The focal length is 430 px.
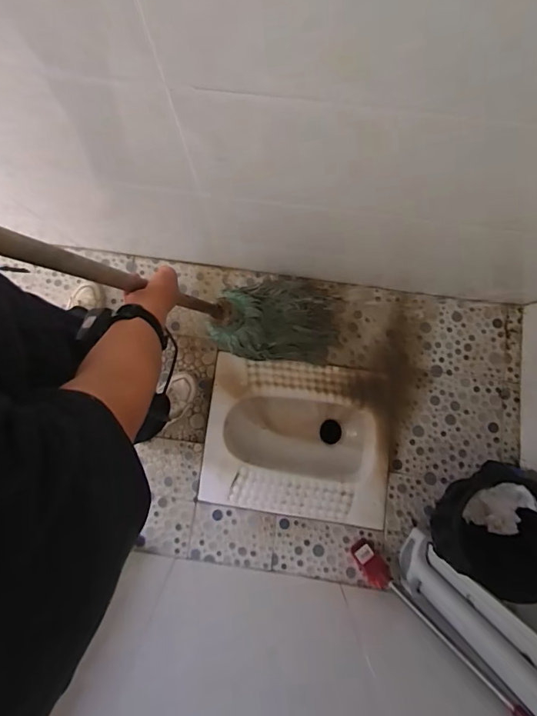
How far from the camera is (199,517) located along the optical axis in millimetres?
1210

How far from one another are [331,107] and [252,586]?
3.737ft

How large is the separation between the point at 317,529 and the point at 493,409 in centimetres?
57.4

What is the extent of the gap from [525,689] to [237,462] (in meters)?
0.703

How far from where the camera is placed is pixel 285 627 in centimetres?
107.7

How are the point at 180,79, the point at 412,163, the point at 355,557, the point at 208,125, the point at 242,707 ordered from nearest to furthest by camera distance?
the point at 180,79 → the point at 208,125 → the point at 412,163 → the point at 242,707 → the point at 355,557

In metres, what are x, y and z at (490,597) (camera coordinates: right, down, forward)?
(0.435, 0.457, 0.972)

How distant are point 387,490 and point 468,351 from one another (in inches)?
17.56

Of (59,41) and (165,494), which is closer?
(59,41)

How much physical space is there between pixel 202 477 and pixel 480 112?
1.082 meters

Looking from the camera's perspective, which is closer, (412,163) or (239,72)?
(239,72)

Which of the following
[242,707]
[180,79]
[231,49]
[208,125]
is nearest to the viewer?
[231,49]

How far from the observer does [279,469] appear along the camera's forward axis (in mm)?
1261

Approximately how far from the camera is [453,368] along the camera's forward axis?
1.253m

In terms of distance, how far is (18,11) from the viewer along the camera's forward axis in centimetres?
33.6

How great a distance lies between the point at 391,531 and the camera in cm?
122.8

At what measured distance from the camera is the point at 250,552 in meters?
1.252

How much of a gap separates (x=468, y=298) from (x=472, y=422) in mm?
338

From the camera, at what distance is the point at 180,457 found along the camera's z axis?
1229 millimetres

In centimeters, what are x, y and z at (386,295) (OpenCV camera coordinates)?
(34.1, -19.6, 125.2)

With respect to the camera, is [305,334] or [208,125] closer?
[208,125]

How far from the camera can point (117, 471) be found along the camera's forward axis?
34.5 centimetres

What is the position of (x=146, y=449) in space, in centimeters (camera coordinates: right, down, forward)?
(-34.3, 23.8, 122.6)
